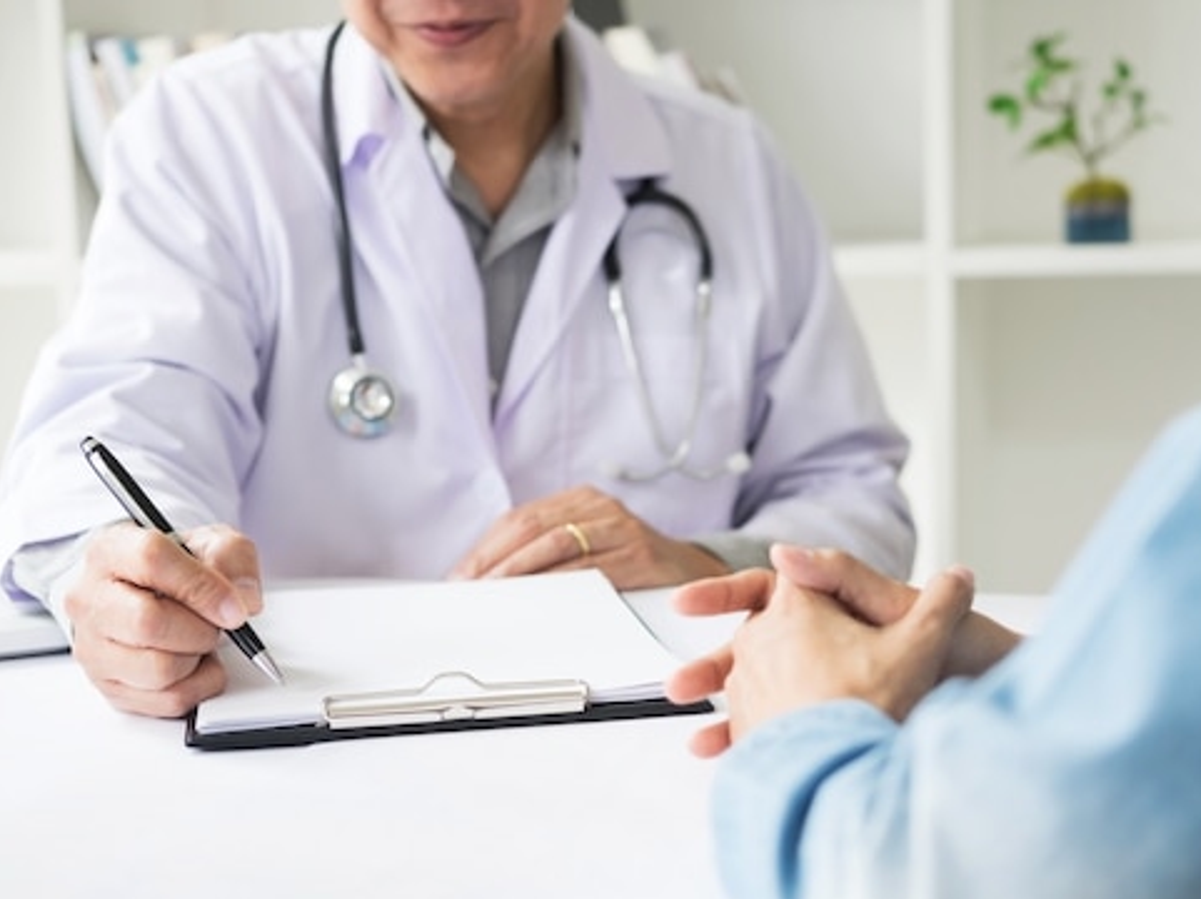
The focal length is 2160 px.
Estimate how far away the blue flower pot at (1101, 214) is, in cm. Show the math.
Edges: (1097, 176), (1097, 242)
Physical size: about 8.4 cm
Size in pixels = 242 - 176 = 66 px
Distance from the camera = focal length * physical size / size in pixels = 2160 * 8.4 / 66 = 274.9 cm
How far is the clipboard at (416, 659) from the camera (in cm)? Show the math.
Edges: (187, 744), (707, 701)
Physical size: about 29.0 cm
Size in pixels = sqrt((707 - 187)^2 + (744 - 701)^2) = 522 px
Distance from the camera = focal length * physical size / size in pixels = 2160 * 29.0 / 522 = 120.0 cm
